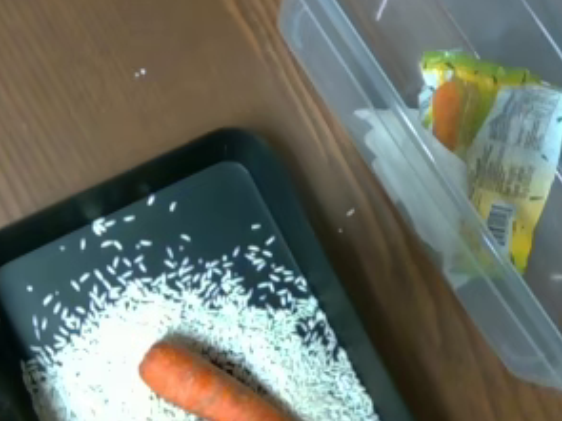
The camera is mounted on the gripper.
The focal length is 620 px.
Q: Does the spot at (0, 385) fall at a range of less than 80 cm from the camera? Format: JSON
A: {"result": true}
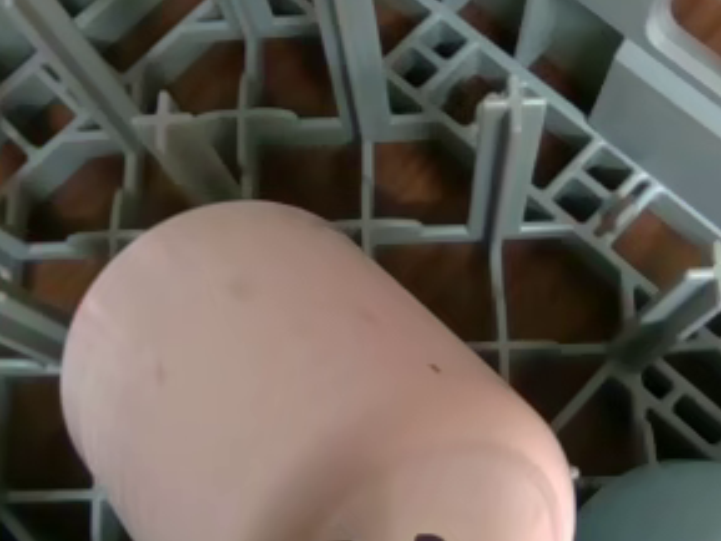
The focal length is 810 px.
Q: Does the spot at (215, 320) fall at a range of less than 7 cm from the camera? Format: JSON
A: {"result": false}
